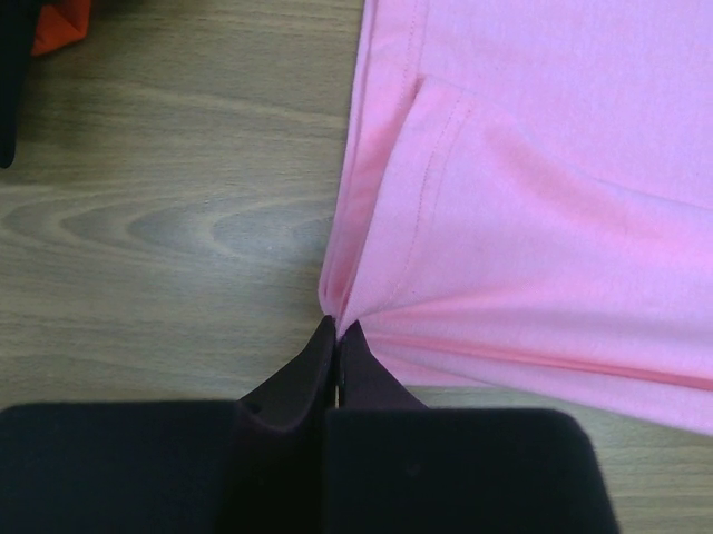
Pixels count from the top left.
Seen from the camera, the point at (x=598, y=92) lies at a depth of 19 cm.
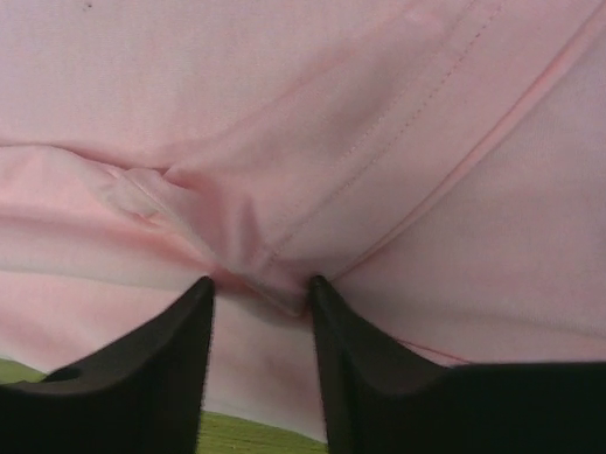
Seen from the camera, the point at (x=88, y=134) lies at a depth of 16 cm.
